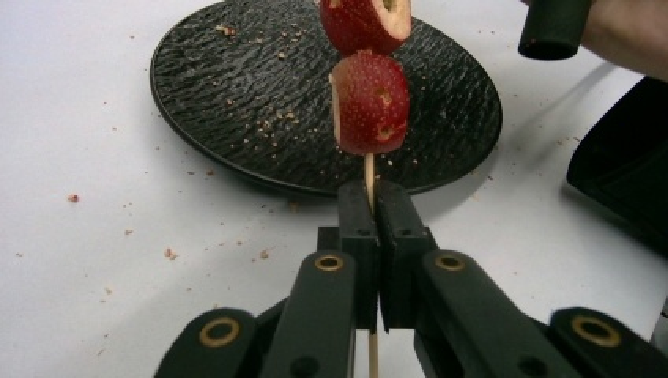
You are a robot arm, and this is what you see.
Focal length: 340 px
Input: farther from camera: point <330, 100> or point <156, 192>?
Output: point <330, 100>
Input: Any idea how far point <40, 347> is from point <178, 155>?
Output: approximately 96mm
Input: What's the camera depth reading for point <40, 347>?
Output: approximately 115mm
Input: Which one is farther, camera-wise: point <538, 71> or point <178, 155>?
Output: point <538, 71>
Input: Measured from the camera, is point <260, 73> farther than point <120, 307>? Write 1 for yes and 0 for no.
Output: 1
